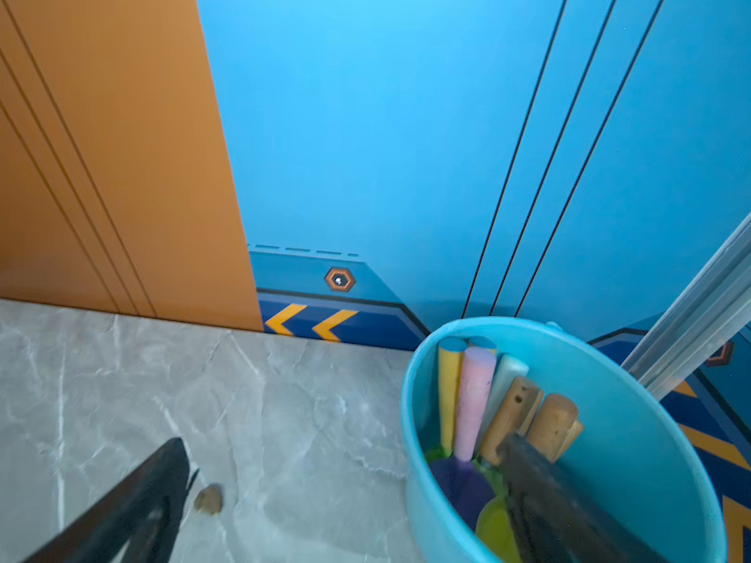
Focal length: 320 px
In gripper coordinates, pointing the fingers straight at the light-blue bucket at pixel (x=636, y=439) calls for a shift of 23.7 cm to the right and 14.1 cm down.
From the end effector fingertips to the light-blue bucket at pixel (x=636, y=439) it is 29.9 cm.
